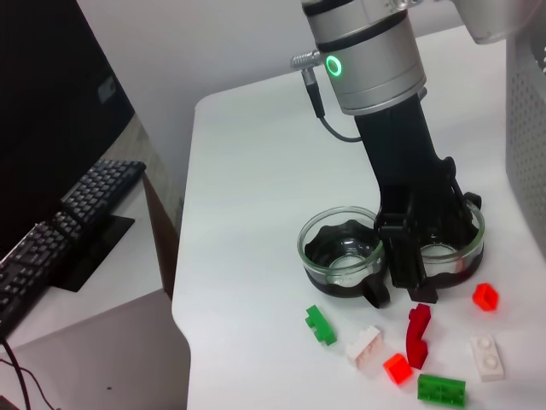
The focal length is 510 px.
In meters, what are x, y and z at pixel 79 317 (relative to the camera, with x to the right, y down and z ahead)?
(-0.301, 0.165, 0.792)

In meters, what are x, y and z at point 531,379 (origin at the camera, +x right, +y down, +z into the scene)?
(0.173, 0.117, 0.357)

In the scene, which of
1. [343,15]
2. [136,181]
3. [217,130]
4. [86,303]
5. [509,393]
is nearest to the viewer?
[343,15]

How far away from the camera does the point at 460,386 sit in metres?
0.35

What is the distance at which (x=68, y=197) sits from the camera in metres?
0.99

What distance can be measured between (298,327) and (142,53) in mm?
505

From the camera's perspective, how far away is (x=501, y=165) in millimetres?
506

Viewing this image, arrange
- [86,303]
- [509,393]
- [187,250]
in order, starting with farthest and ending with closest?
1. [86,303]
2. [187,250]
3. [509,393]

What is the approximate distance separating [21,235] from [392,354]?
0.63 metres

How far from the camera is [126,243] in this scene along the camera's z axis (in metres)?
0.89

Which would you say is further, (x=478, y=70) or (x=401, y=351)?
(x=478, y=70)

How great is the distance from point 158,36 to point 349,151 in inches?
13.61

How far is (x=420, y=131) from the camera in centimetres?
34.7

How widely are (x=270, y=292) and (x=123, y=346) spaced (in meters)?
0.45

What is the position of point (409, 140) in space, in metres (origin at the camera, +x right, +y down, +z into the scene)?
(0.089, -0.046, 0.350)

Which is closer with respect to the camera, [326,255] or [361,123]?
[361,123]

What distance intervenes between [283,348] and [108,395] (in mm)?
593

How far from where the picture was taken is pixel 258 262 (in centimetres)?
50.4

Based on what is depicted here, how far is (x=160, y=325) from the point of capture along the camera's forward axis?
812 mm

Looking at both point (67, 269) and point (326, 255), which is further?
point (67, 269)

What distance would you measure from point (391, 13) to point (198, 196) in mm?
356

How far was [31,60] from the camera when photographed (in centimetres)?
76.9

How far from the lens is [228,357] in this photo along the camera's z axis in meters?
0.44
